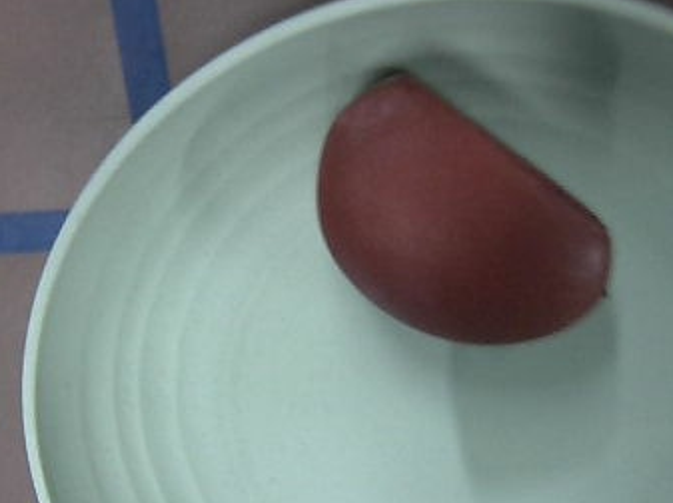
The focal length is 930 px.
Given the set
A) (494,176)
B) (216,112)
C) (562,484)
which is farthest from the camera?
(562,484)

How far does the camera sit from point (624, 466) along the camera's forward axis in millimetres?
224

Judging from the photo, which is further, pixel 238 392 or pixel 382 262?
pixel 238 392

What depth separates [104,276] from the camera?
21.2 cm

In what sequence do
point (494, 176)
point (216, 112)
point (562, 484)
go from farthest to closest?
point (562, 484), point (216, 112), point (494, 176)

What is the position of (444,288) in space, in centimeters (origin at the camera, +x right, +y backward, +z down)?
(2.1, -18.0, 0.7)

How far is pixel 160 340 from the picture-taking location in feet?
0.74

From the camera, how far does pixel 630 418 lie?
0.22 m

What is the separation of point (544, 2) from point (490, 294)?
5.6 cm

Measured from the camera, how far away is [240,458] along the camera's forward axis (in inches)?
9.21

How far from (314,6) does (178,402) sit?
99 mm

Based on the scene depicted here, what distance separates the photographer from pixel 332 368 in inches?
8.88

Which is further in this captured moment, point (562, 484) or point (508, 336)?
point (562, 484)

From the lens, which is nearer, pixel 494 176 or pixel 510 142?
pixel 494 176

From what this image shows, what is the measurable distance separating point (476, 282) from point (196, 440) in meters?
0.09

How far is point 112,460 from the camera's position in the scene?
22.7 centimetres

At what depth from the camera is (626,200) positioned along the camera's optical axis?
205mm

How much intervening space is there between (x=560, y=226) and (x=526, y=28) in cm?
4.0

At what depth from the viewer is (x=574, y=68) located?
0.627ft

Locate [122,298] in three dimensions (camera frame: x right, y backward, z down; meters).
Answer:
(-0.049, -0.217, 0.011)

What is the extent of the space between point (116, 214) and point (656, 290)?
12.2 centimetres

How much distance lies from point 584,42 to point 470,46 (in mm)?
23

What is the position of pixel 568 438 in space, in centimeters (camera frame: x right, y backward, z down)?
(5.8, -22.4, 4.6)
